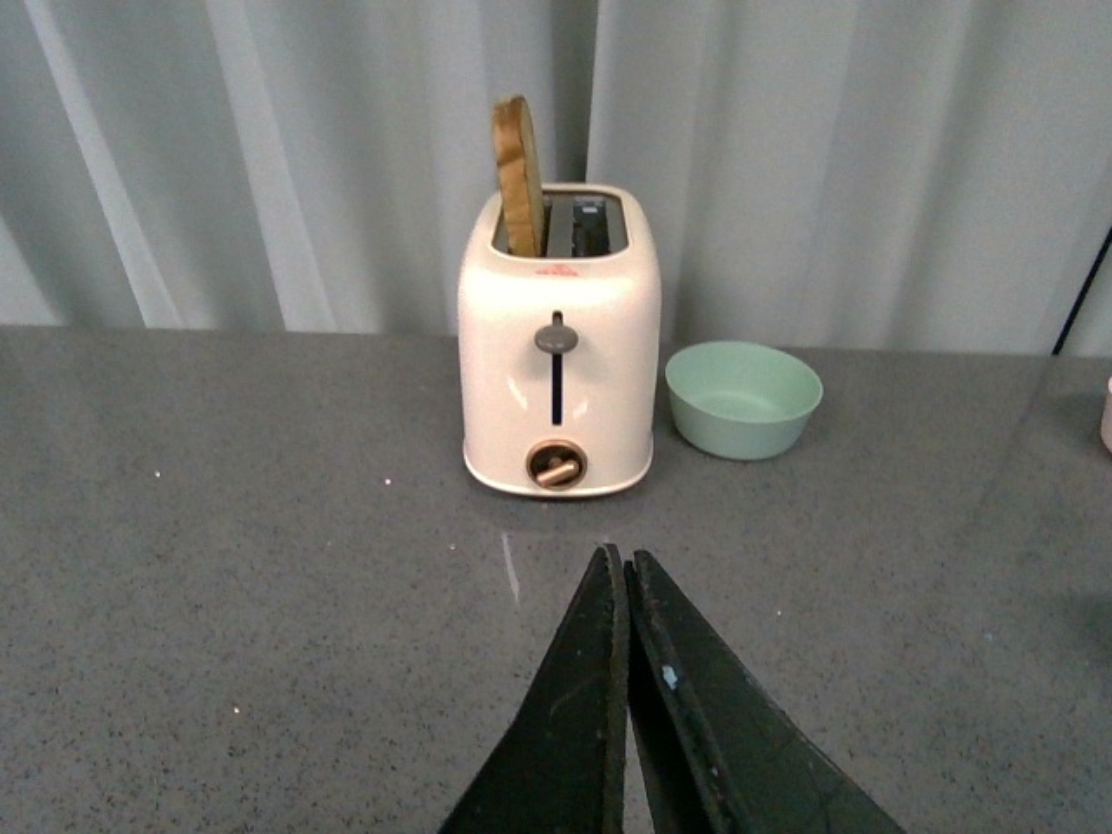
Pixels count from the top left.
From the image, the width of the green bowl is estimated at 11.4 cm.
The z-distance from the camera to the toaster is 41.0 cm.
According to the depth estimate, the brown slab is 42.9 cm from the camera.
